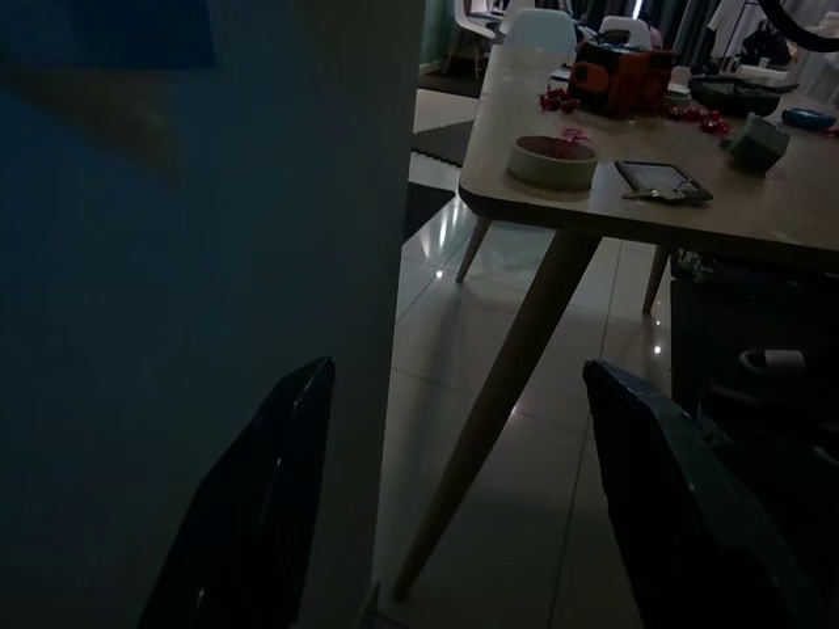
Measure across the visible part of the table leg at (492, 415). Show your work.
Actual size ≈ 4.1 cm
Edges: (474, 406), (505, 422)
Size in the image = √((505 - 474)² + (422 - 406)²) = 35 px
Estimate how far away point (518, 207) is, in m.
0.471
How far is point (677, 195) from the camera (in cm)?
49.6
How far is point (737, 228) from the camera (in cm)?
46.8
